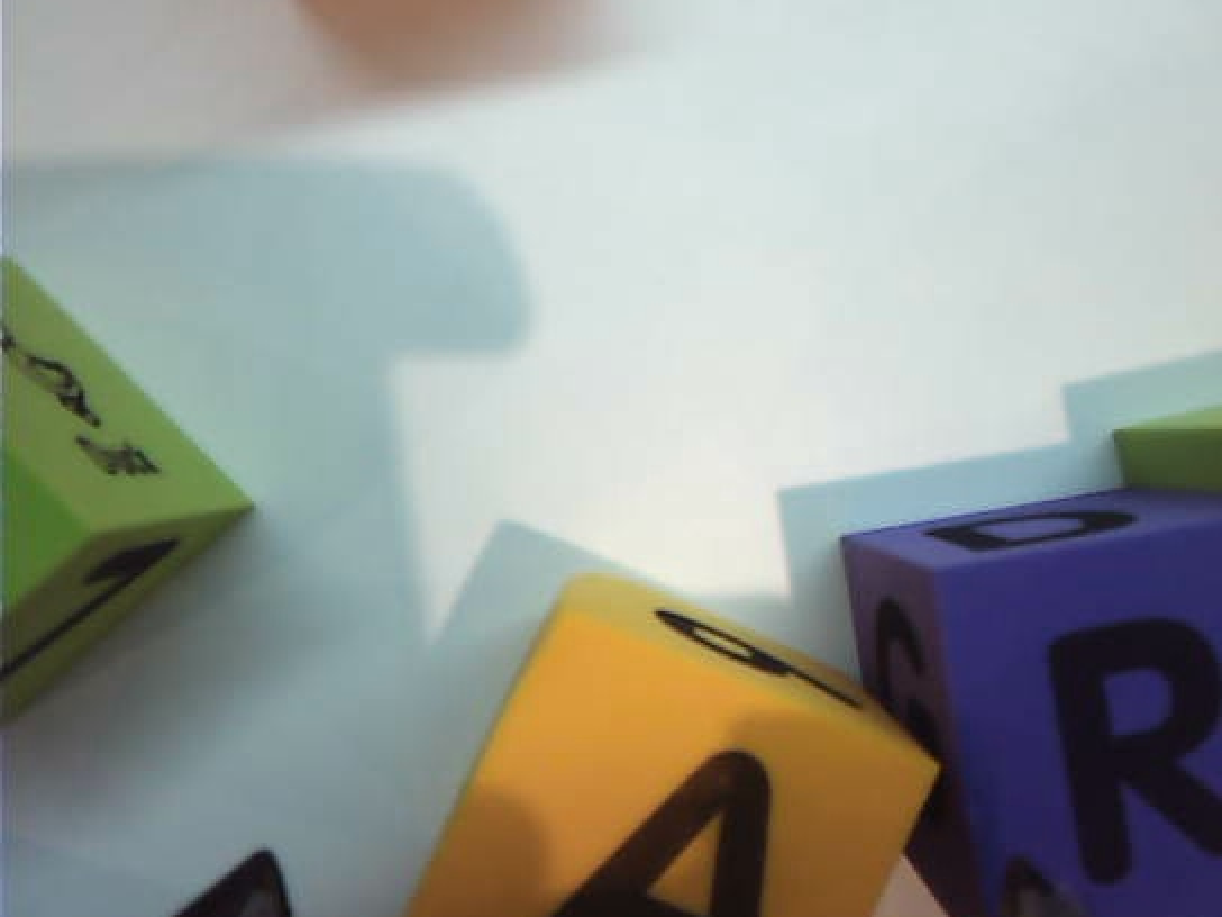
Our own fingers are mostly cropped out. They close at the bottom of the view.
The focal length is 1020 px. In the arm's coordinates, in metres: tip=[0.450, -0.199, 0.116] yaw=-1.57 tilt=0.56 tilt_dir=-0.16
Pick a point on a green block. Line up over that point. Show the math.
Green block: pixel (117, 500)
Going straight down, the gripper lands at: (637, 826)
Error right in the image ~ -0.061 m
Error up in the image ~ 0.036 m
Image right, in the arm's axes = (cos(yaw), sin(yaw)) = (cos(-1.57), sin(-1.57)) = (0.001, -1.000)
Image up, in the arm's axes = (-sin(yaw), cos(yaw)) = (1.000, 0.001)
Move = error right * image right + error up * image up = -0.061 * (0.001, -1.000) + 0.036 * (1.000, 0.001) = (0.036, 0.061) m
Goal = tip + move = (0.450, -0.199) + (0.036, 0.061) = (0.486, -0.138) m
Distance to move = sqrt(0.036**2 + 0.061**2) = 0.071 m
Already lined up (within 0.02 m)? 0.071 >= 0.02, so no
